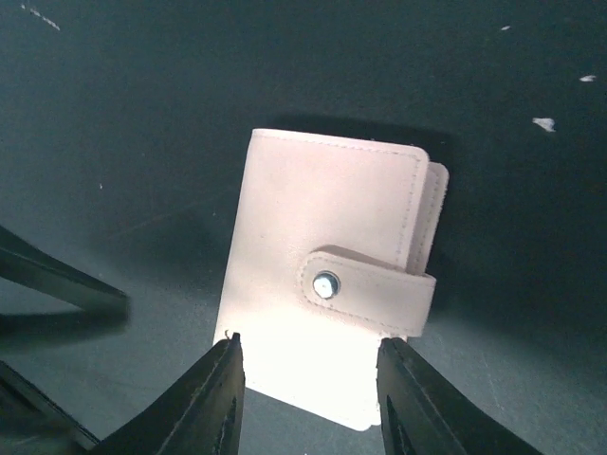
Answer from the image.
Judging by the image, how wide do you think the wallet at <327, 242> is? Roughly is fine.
8 centimetres
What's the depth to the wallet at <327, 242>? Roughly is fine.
14 centimetres
